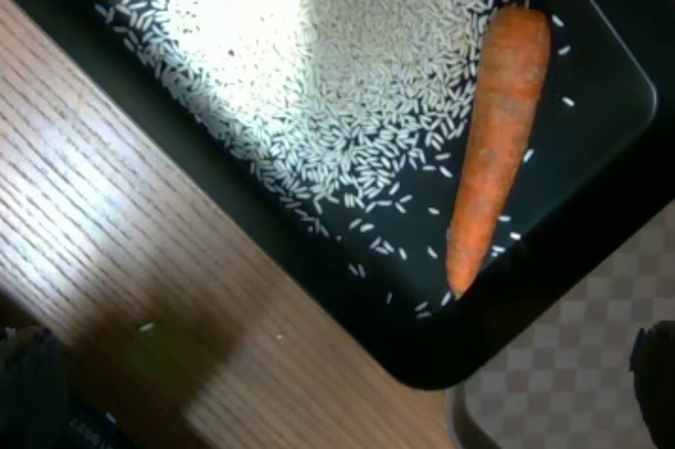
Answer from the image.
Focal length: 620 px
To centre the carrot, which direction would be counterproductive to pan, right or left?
left

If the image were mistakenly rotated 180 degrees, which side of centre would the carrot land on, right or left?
left

